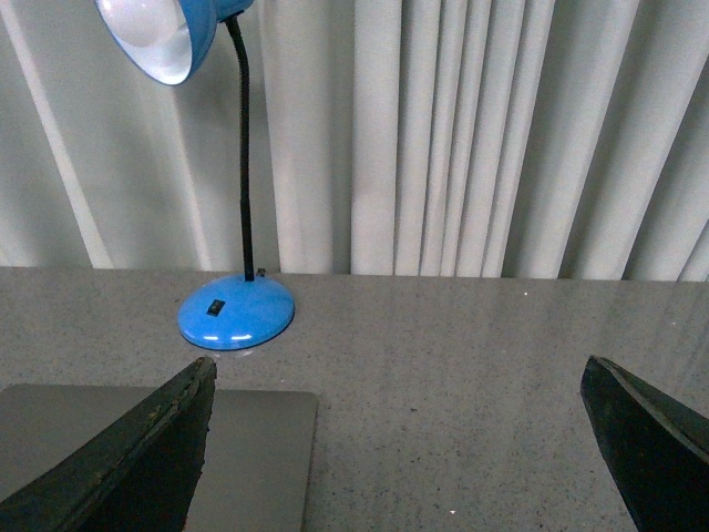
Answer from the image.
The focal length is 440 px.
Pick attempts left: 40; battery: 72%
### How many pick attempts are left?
40 attempts

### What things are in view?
A blue lamp, a flat grey rectangular item, a speckled tabletop, pale curtains and two dark gripper fingers are in view.

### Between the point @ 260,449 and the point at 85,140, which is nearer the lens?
the point @ 260,449

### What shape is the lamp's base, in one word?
Round

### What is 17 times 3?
It's 51

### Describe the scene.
A blue desk lamp with a black neck stands on a speckled grey surface in front of pale curtains. A flat dark grey rectangular item lies at the lower left. Two dark gripper fingers reach in from the sides.

